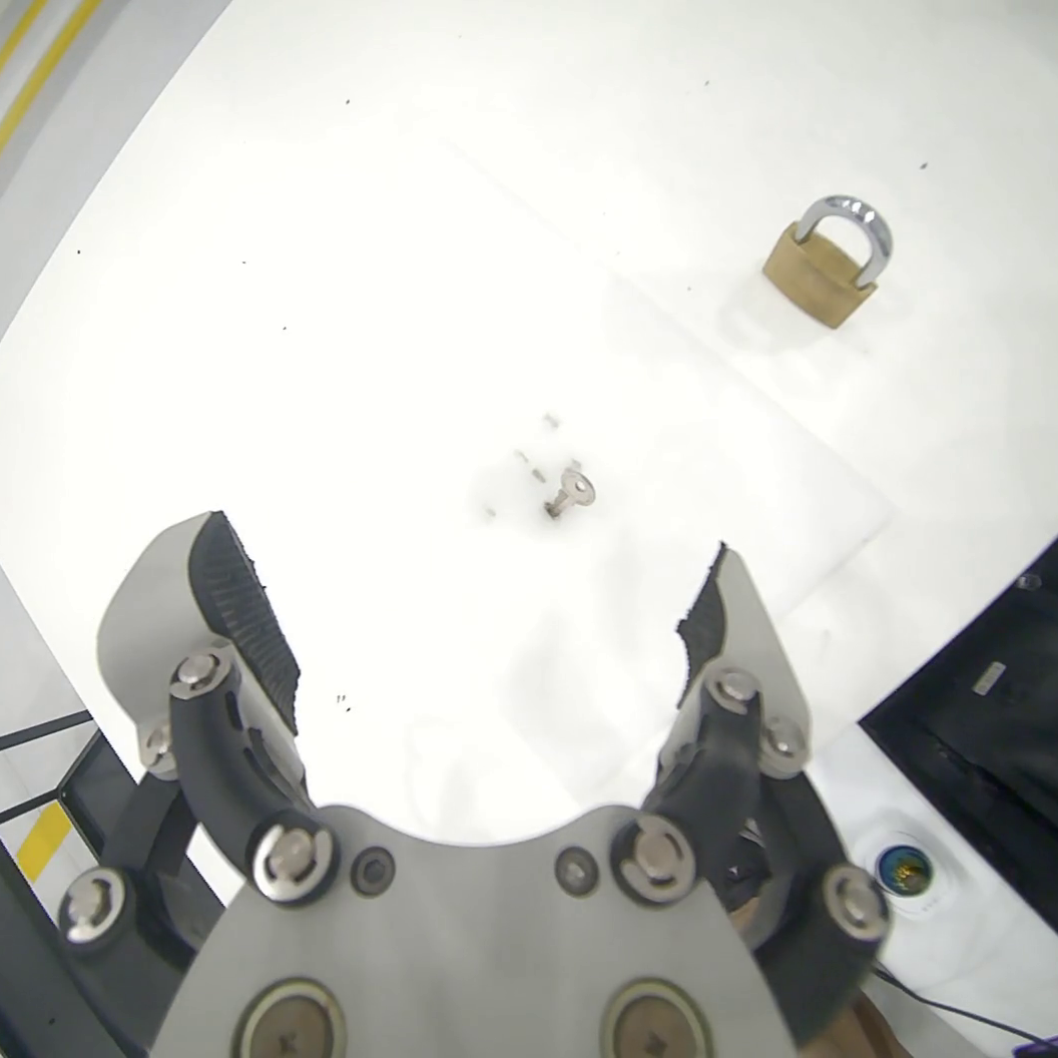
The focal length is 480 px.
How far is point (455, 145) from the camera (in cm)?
26.7
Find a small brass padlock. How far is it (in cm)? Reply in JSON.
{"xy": [809, 270], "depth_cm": 20.0}
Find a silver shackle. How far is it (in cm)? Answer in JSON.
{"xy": [862, 214], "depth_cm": 16.6}
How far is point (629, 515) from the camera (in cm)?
24.4
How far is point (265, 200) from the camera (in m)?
0.298
